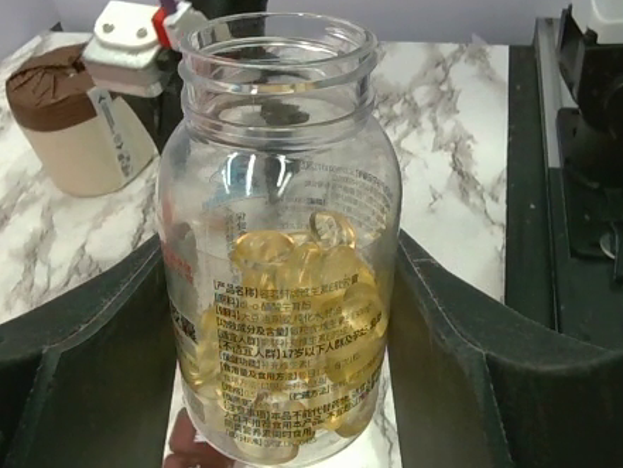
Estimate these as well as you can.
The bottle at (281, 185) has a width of 4.7cm.
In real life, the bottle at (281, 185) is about 9.6cm long.
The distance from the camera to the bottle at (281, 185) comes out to 9.7cm.
